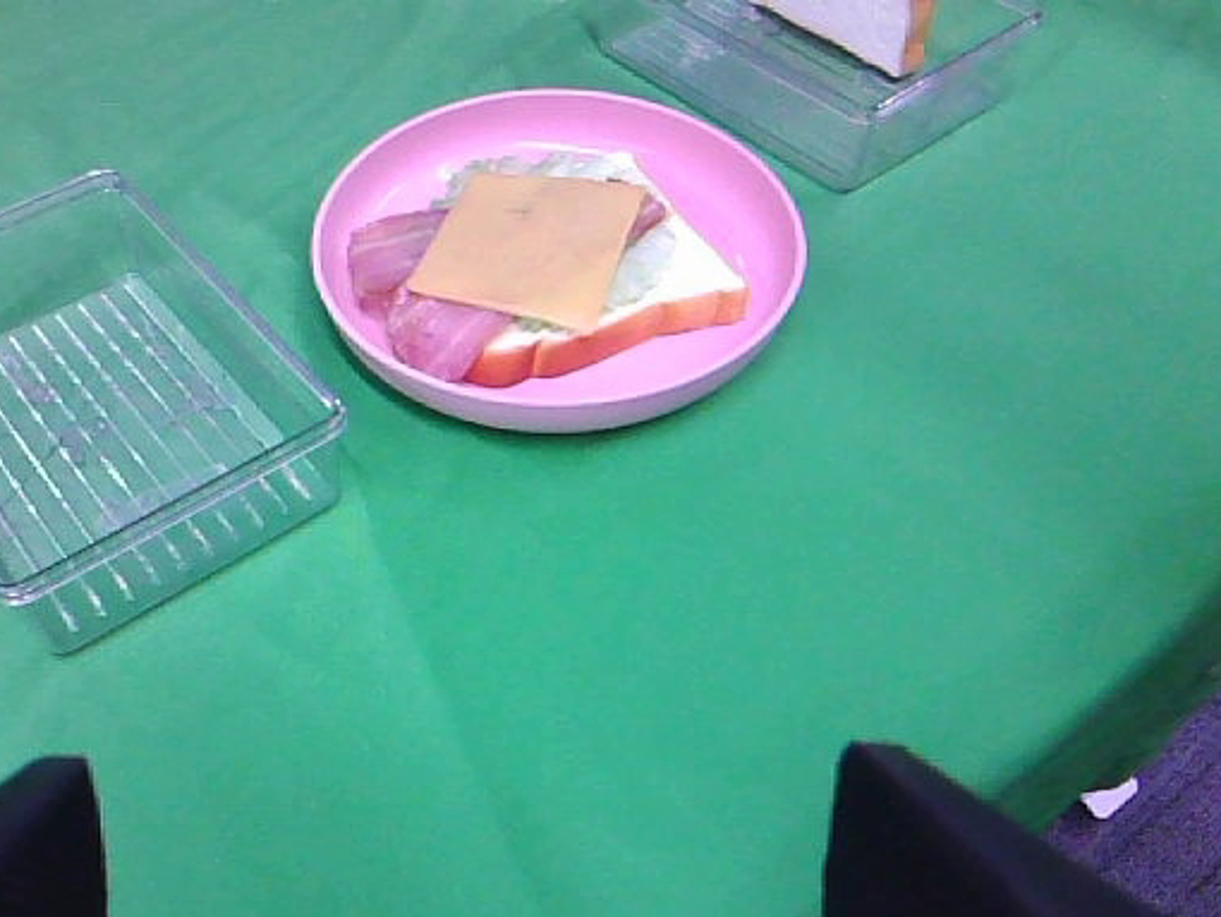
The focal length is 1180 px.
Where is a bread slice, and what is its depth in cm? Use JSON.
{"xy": [891, 41], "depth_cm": 61.2}
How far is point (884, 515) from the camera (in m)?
0.451
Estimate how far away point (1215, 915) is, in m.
1.008
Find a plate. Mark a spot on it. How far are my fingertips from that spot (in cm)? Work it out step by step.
Where the fingertips would meet: pixel (458, 832), depth ~ 12.1 cm
Plate: pixel (729, 192), depth ~ 54.2 cm
Ahead = object depth - fingertip depth = 54.2 - 12.1 = 42.1 cm
Right of the fingertips ~ 12.3 cm
Down from the fingertips ~ -18.2 cm
Distance = sqrt(ahead**2 + right**2 + down**2) = sqrt(42.1**2 + 12.3**2 + (-18.2)**2) = 47.5 cm
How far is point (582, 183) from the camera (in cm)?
52.7
